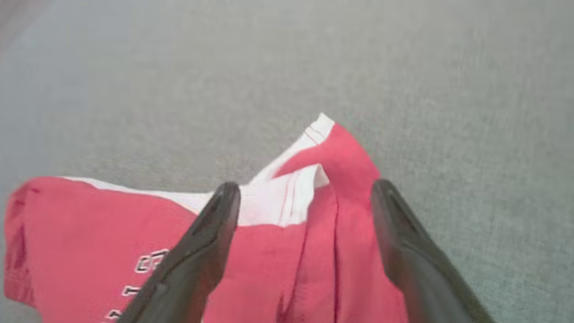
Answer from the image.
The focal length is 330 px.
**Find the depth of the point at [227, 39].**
It's about 27.5 cm away.

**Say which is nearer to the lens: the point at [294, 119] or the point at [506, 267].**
The point at [506, 267], by the look of it.

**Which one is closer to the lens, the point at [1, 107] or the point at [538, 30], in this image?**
The point at [538, 30].

